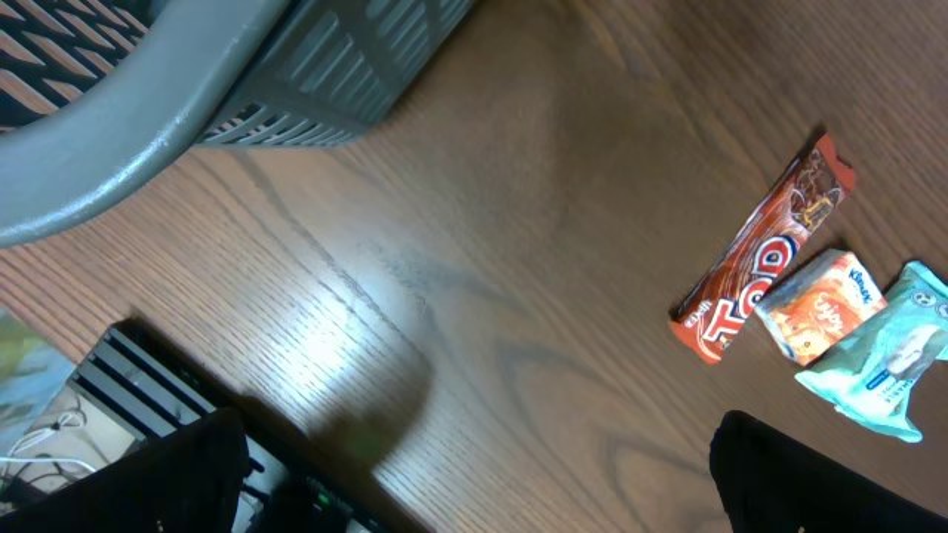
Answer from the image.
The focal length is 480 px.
How far must the fingertips go to be at the teal packet?
=> 36.9 cm
